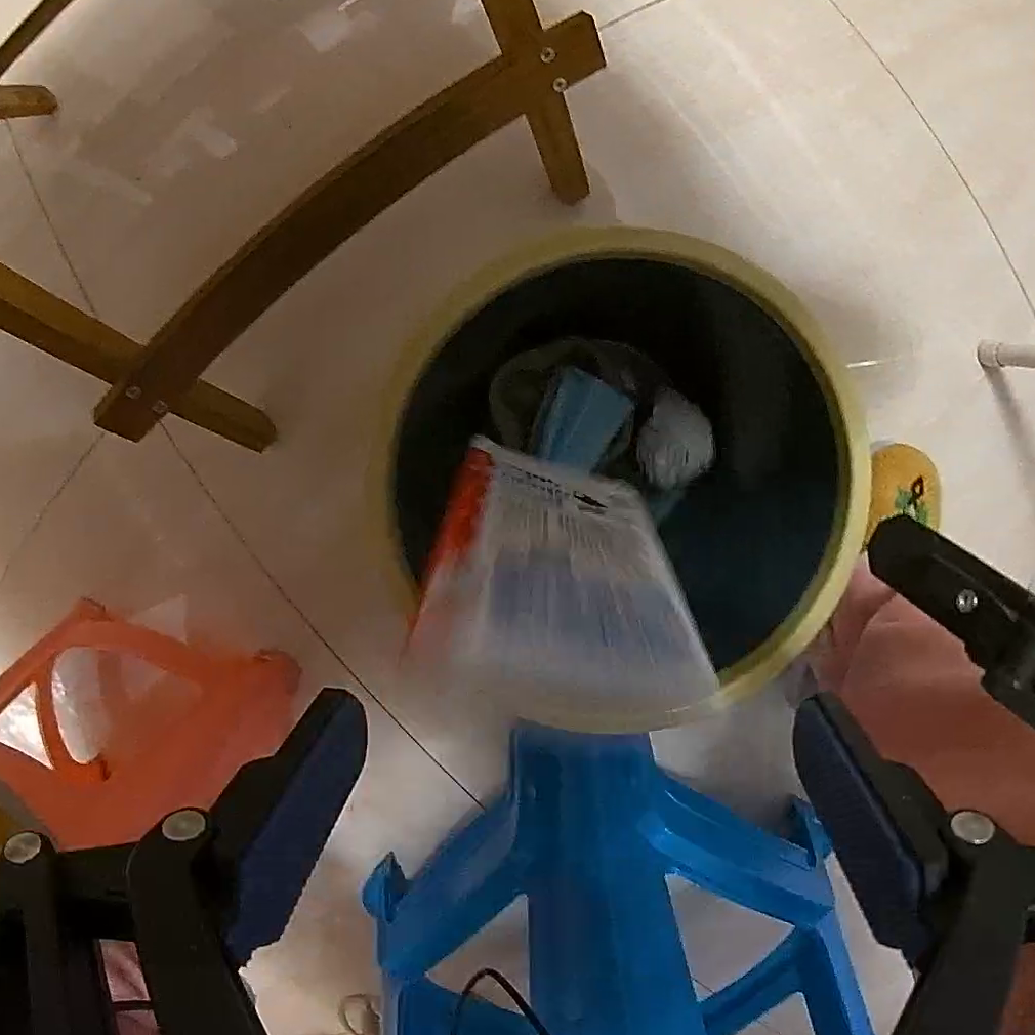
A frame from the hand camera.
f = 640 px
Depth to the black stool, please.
No black stool in view
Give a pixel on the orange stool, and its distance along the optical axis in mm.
(118,697), 589 millimetres
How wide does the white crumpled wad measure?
Approx. 61 millimetres
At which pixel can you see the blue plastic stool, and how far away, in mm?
(610,953), 319 millimetres
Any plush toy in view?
No
